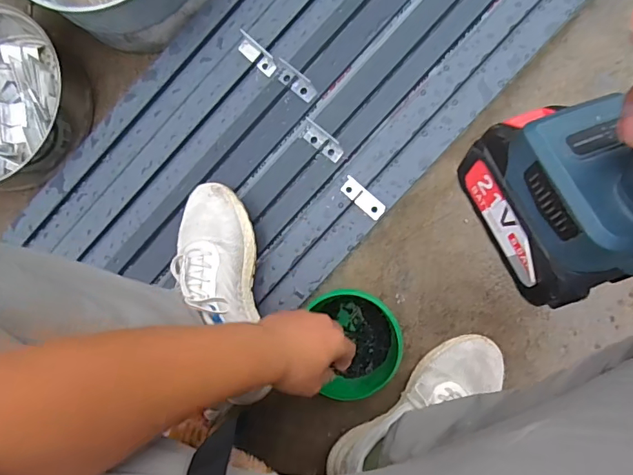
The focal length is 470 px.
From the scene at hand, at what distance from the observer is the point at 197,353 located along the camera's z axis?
1.098ft

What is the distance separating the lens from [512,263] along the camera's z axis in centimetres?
30.2

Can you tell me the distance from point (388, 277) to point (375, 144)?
7.39 inches

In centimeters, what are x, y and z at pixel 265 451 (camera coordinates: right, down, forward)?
(-7.0, 29.5, 65.4)

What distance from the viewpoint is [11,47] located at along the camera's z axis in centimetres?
75.6

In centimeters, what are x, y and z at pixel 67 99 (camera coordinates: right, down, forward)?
(-36.3, -20.1, 69.1)

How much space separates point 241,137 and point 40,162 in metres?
0.30

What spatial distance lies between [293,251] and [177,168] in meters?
0.21

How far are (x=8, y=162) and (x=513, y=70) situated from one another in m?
0.76

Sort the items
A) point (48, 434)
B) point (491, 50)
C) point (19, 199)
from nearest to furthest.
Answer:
point (48, 434)
point (491, 50)
point (19, 199)

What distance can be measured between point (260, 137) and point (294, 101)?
0.07 m

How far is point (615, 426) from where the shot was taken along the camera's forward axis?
0.870ft

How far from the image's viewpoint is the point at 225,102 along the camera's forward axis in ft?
2.23

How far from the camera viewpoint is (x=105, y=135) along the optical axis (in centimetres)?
70.4

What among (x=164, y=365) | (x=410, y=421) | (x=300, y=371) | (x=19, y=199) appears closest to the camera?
(x=164, y=365)

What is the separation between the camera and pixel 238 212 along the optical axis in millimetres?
607

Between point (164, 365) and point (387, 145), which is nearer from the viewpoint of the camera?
point (164, 365)

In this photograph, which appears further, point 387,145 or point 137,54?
point 137,54

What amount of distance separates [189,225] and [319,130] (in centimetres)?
21.4

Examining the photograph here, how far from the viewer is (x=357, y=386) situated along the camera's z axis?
614mm

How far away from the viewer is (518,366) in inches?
24.93

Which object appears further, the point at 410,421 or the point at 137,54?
the point at 137,54

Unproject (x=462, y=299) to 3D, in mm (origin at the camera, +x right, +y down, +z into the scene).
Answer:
(197, 83, 642)
